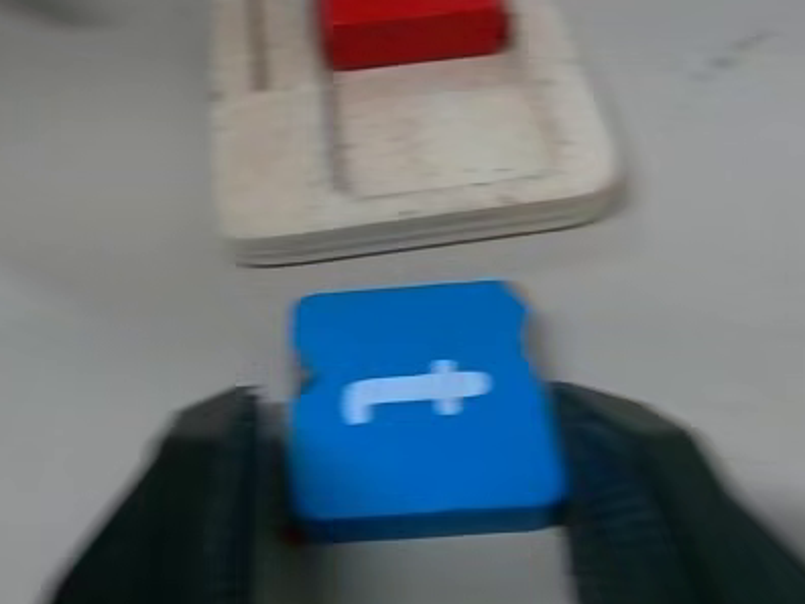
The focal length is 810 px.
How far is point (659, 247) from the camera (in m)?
0.109
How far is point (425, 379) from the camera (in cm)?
9.4
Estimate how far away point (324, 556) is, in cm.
9.4
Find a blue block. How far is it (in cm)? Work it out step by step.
Location: (421, 426)
Endpoints: (292, 421), (547, 402)
Size in the image = √((547 − 292)² + (421 − 402)²) = 256 px
True size ≈ 2.9 cm
Distance from the camera = focal length × true size ÷ size in the image = 810 × 2.9 ÷ 256 = 9.2 cm
